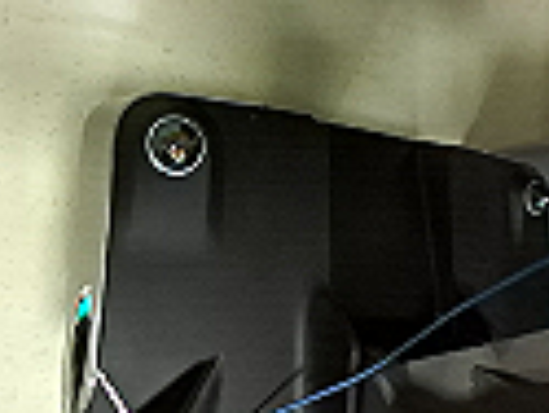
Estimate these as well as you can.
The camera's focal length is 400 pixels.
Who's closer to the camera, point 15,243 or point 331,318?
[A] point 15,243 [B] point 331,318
[B] point 331,318
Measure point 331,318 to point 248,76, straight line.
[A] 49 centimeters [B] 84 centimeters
[A] 49 centimeters
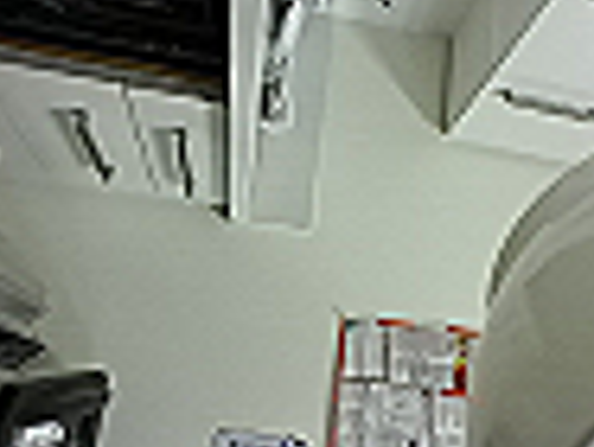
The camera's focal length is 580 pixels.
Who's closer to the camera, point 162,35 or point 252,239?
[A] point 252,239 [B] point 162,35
[B] point 162,35
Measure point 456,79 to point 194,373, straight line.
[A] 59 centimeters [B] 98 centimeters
[B] 98 centimeters
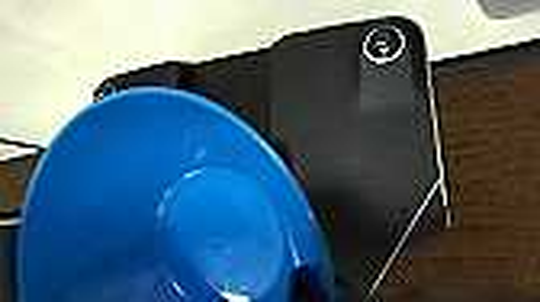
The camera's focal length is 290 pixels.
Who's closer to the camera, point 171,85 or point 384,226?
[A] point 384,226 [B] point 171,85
[A] point 384,226
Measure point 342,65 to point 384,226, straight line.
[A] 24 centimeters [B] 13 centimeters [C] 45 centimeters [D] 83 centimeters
[A] 24 centimeters
